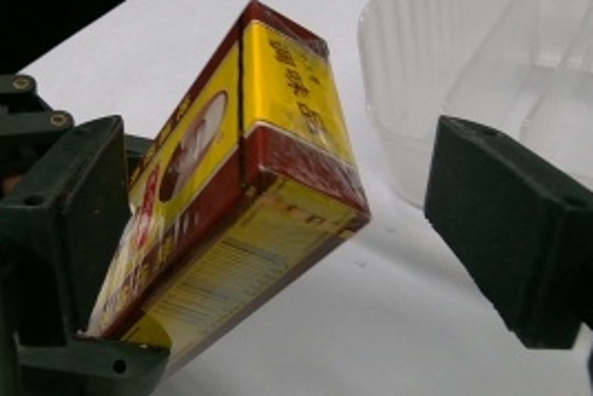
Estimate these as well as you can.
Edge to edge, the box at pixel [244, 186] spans 0.075 m.
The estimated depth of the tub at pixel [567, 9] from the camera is 0.243 m.
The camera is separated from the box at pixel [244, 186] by 0.079 m.
